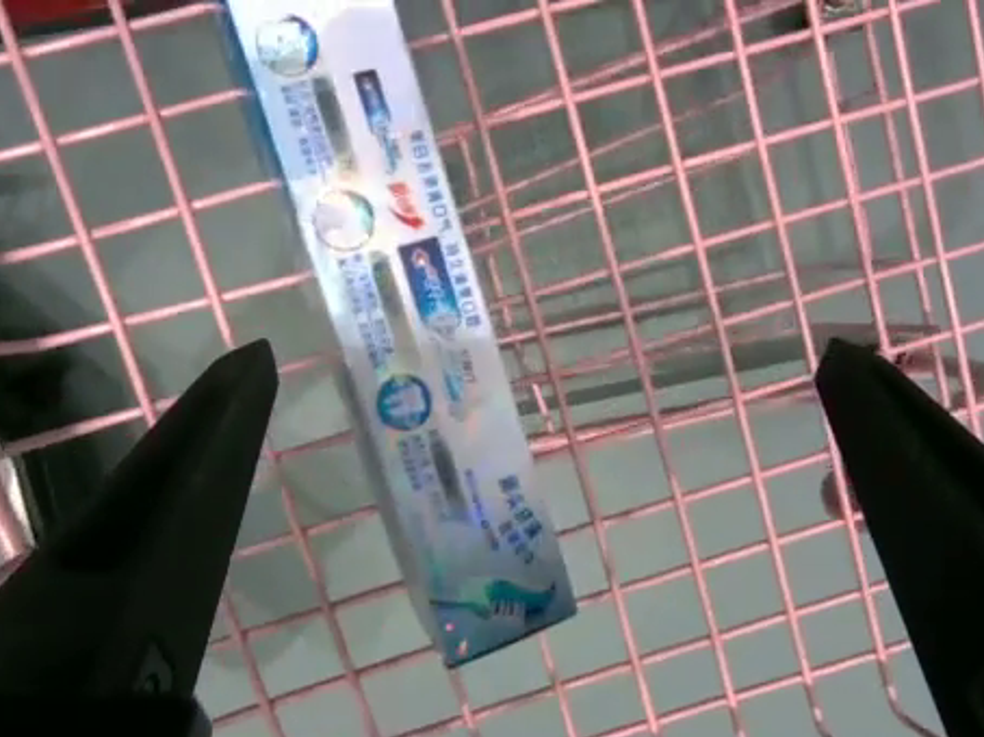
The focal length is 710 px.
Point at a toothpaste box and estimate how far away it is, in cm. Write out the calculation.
Location: (417, 345)
Endpoints: (337, 335), (480, 291)
Size in pixels = sqrt((480 - 337)^2 + (335 - 291)^2) = 150 px
Real size: about 3.2 cm
Depth = focal length * real size / size in pixels = 710 * 3.2 / 150 = 15.1 cm
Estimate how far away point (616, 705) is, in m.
0.830
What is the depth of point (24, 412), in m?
0.695
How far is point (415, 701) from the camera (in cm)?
82.8
